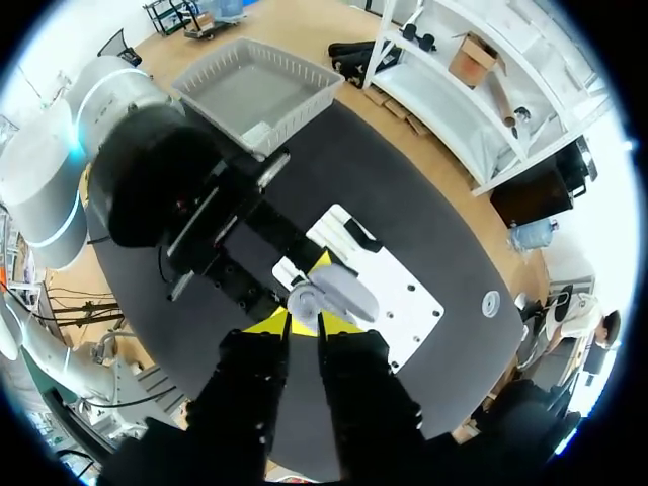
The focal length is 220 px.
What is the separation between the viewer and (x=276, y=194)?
0.367 meters

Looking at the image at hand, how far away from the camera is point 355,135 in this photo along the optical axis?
15.65 inches

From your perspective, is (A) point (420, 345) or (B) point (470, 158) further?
(B) point (470, 158)

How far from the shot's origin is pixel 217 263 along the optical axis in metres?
0.127

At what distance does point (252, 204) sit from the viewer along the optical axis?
12.7 centimetres

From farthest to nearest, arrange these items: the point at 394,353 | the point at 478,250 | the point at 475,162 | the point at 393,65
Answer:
the point at 393,65, the point at 475,162, the point at 478,250, the point at 394,353

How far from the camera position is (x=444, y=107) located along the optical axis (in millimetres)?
1163

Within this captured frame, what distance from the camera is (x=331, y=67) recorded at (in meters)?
1.342

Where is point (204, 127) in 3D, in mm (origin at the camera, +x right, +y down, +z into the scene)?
(-236, -240, 384)

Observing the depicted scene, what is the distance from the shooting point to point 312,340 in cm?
32.8

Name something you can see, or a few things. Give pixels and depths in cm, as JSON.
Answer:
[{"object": "box", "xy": [299, 120], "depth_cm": 35.8}]

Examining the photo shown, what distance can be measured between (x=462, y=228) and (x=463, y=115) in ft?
4.890

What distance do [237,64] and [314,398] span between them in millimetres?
797

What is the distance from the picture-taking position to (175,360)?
304 millimetres

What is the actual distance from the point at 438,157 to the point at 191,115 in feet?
4.885

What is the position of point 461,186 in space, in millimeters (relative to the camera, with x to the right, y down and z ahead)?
(1061, -351, 1220)

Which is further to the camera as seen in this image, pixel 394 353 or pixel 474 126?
pixel 474 126

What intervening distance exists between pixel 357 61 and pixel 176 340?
181.7 centimetres
